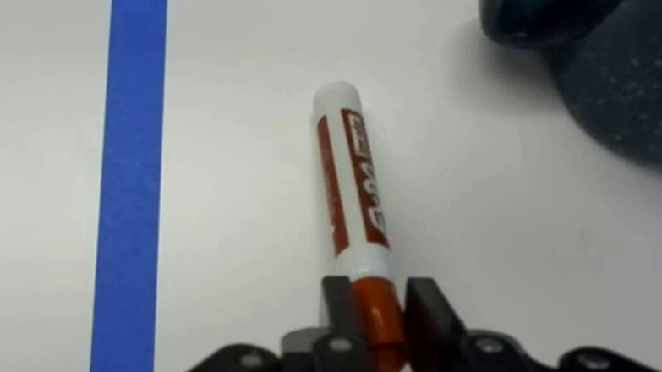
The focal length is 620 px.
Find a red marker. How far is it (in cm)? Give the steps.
Pixel: (354, 185)
Opposite edges: (331, 239), (384, 229)
Size in the image = √((384 - 331)² + (239 - 229)²) = 54 px
Physical size ≈ 1.6 cm
Depth = focal length × physical size / size in the image = 620 × 1.6 / 54 = 18.4 cm
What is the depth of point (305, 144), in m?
0.25
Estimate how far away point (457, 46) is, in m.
0.25
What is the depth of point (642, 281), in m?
0.23
